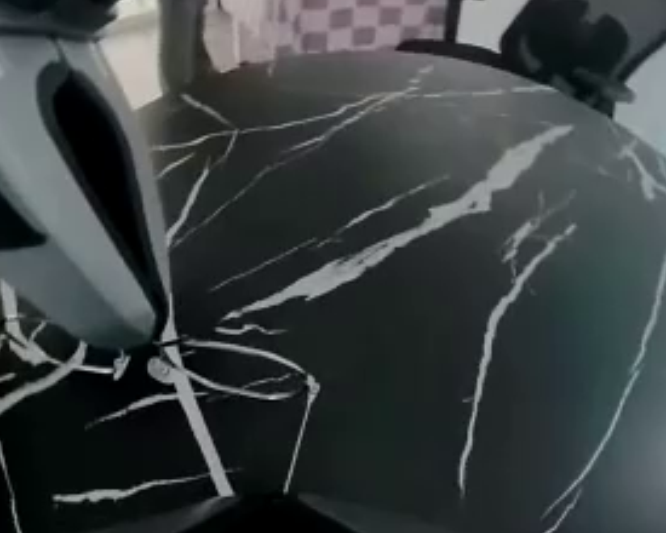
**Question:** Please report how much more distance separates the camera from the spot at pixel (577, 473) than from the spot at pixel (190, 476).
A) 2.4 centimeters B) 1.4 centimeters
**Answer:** A

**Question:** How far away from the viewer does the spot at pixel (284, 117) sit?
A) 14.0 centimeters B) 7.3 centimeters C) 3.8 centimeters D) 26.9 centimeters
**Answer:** D

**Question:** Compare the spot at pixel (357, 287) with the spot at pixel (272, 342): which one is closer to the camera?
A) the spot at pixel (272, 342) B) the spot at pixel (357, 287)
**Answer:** A

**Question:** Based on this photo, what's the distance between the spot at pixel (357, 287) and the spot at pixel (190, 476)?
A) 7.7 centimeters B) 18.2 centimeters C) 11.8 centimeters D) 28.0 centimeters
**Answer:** C

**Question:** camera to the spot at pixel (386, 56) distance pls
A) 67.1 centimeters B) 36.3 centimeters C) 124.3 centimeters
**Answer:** B

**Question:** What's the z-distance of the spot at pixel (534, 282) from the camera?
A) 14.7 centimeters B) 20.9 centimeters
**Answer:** B

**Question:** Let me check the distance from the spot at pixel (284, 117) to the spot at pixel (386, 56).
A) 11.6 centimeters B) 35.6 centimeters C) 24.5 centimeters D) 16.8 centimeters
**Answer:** D

